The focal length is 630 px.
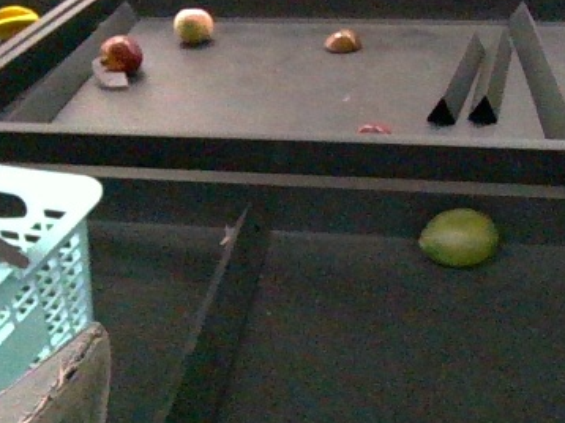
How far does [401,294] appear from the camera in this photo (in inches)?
28.10

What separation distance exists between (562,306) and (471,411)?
0.189 metres

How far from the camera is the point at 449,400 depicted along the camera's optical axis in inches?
23.08

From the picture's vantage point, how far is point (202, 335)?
1.939ft

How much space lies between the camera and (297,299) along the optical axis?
2.351 ft

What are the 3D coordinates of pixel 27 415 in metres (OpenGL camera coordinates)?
(-0.031, -0.025, -0.077)

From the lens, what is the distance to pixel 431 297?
0.705 metres

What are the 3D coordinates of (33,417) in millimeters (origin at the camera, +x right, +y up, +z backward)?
(-30, -25, -78)

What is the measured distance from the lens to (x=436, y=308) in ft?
2.260

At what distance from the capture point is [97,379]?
0.094 m

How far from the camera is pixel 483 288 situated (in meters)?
0.712

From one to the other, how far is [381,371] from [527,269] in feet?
0.798

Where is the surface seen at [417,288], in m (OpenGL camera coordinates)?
(0.157, -0.089, -0.722)

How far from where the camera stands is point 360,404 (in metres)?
0.593
